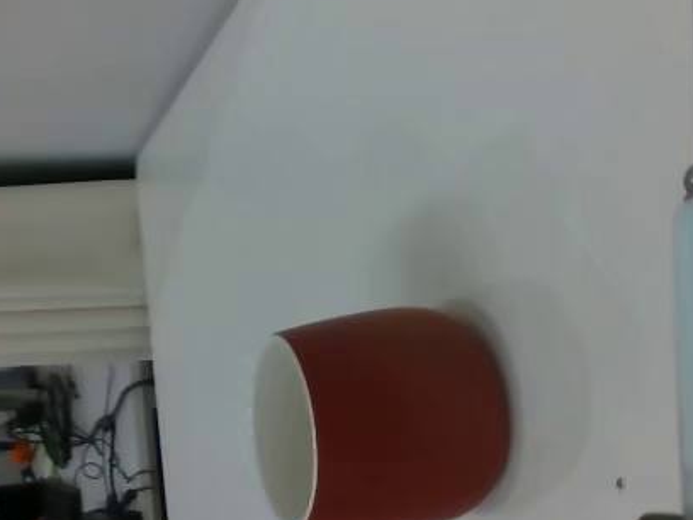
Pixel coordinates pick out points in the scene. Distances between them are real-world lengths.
* **distance between the spot at pixel (x=221, y=497) and the spot at pixel (x=19, y=457):** 182.2 cm
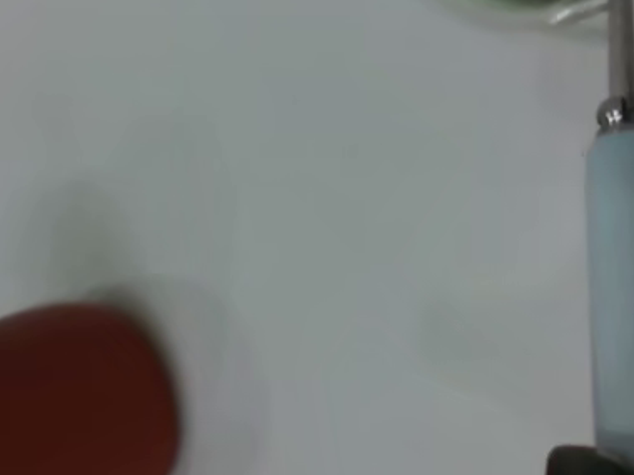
* **distance between the spot at pixel (x=19, y=195) and the spot at pixel (x=436, y=299):** 24.0 cm
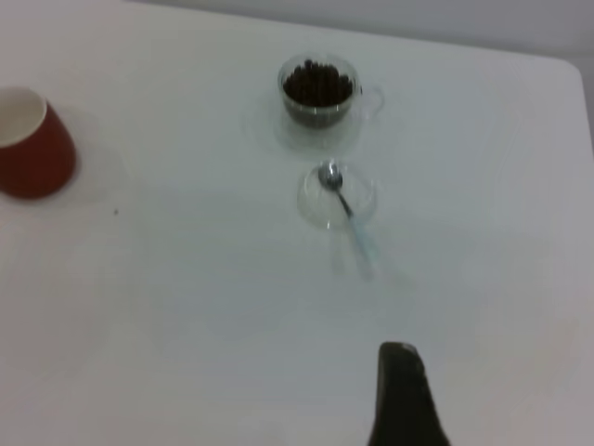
* **distance between the spot at pixel (x=250, y=110) and the spot at pixel (x=432, y=212):** 23.6 cm
